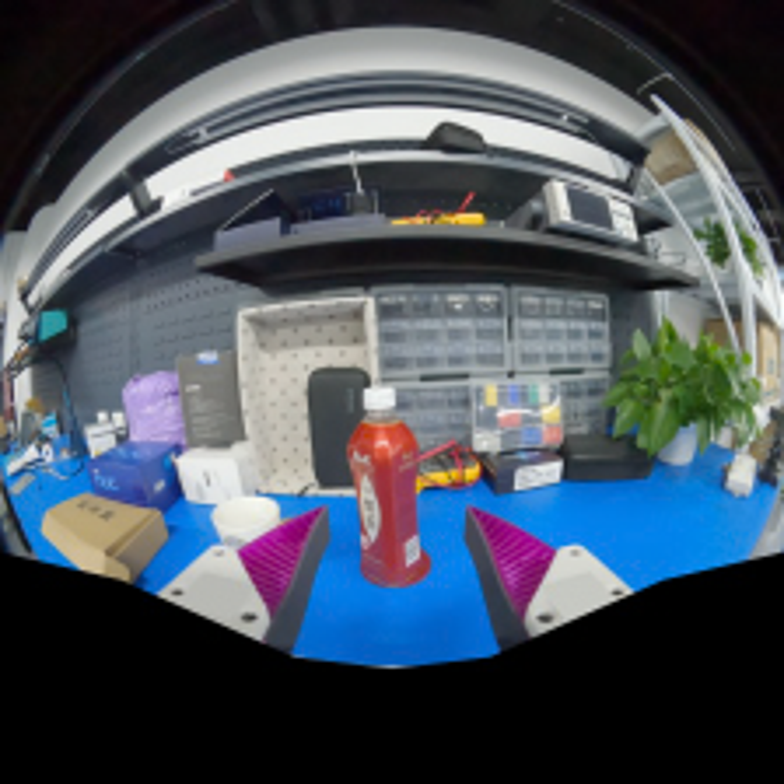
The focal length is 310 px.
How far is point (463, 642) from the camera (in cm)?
20.4
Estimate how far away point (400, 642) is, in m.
0.212
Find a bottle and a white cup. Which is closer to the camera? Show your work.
Bottle: pixel (386, 488), depth ≈ 27.0 cm
White cup: pixel (246, 519), depth ≈ 35.1 cm
Comparison: 27.0 < 35.1
Answer: bottle
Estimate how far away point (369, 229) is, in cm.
43.3
